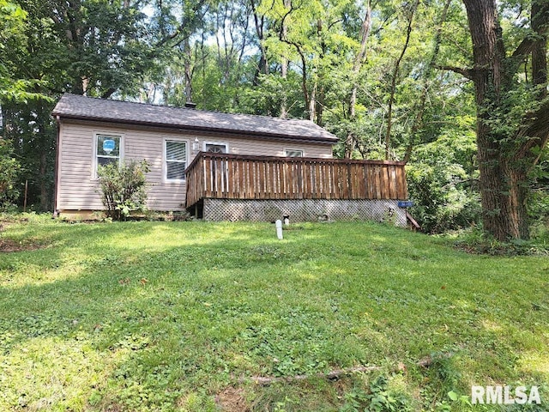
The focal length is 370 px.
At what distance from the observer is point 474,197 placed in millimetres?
12688

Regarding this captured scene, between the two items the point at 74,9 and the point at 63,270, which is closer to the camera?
the point at 63,270

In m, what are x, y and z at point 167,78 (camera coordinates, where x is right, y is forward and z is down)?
(-9.88, 33.84, -11.79)

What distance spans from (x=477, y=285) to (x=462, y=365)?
1.94 meters

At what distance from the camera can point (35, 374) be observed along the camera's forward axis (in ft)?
8.58

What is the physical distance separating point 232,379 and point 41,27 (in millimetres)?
21975

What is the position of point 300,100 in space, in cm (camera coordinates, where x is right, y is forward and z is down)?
(153, 2136, -614)

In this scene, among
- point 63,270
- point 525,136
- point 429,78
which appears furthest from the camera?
point 429,78

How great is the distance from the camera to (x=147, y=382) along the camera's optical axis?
8.57 ft

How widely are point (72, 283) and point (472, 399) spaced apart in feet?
15.0

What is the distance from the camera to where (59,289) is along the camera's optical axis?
4.47 metres

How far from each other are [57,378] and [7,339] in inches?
33.0

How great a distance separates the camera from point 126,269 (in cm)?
526

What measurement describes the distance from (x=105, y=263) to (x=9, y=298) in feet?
5.05

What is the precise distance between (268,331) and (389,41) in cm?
1370

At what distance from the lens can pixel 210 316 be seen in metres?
3.62

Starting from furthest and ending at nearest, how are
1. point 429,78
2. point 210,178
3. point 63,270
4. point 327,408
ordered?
1. point 429,78
2. point 210,178
3. point 63,270
4. point 327,408

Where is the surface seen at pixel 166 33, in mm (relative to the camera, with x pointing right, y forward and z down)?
(-6652, 22594, -10680)

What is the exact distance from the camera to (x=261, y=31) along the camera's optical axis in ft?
85.9

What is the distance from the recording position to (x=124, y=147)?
37.7 ft

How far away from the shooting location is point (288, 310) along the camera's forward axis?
381 centimetres

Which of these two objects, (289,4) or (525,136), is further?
(289,4)

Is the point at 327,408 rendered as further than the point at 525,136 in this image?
No
